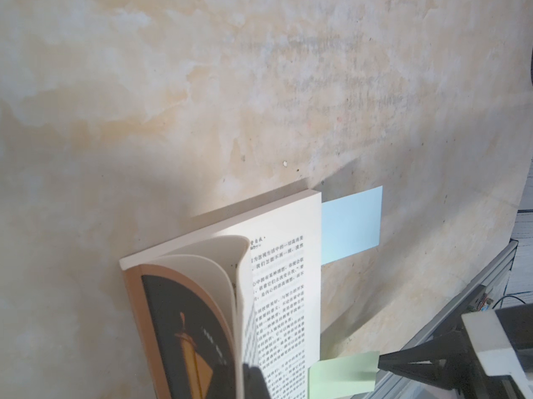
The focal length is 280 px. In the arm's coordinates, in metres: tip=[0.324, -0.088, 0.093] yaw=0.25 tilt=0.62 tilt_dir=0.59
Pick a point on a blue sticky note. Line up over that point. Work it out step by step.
Blue sticky note: pixel (351, 224)
Going straight down, the gripper lands at: (157, 283)
Offset right in the image ≈ 0.188 m
Offset up in the image ≈ -0.009 m, after correcting for the viewing angle (in raw pixels, the point is above the landing spot)
Image right, in the arm's axes = (cos(yaw), sin(yaw)) = (cos(0.25), sin(0.25)) = (0.969, 0.247)
Image up, in the arm's axes = (-sin(yaw), cos(yaw)) = (-0.247, 0.969)
Move = offset right · image right + offset up · image up = 0.188 · (0.969, 0.247) + (-0.009) · (-0.247, 0.969) = (0.184, 0.038) m
Target = tip + move = (0.324, -0.088) + (0.184, 0.038) = (0.508, -0.050) m
Distance to move = √(0.184² + 0.038²) = 0.188 m
Lined up already (within 0.02 m)? 0.188 ≥ 0.02, so no
